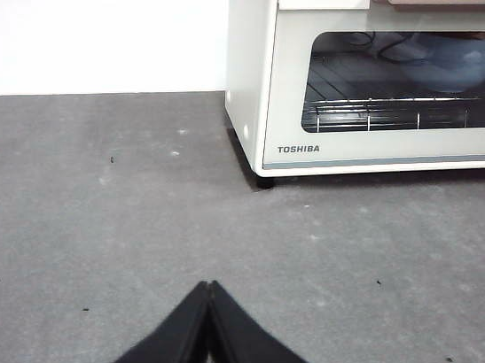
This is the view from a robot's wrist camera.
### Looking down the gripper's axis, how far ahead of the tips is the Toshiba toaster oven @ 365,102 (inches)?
I'd say 11.3 in.

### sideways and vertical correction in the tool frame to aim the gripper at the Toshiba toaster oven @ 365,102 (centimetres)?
It's 14.6 cm to the right and 3.6 cm up.

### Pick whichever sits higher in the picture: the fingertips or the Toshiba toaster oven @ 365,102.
The Toshiba toaster oven @ 365,102 is higher in the picture.

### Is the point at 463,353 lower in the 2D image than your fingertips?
Yes.

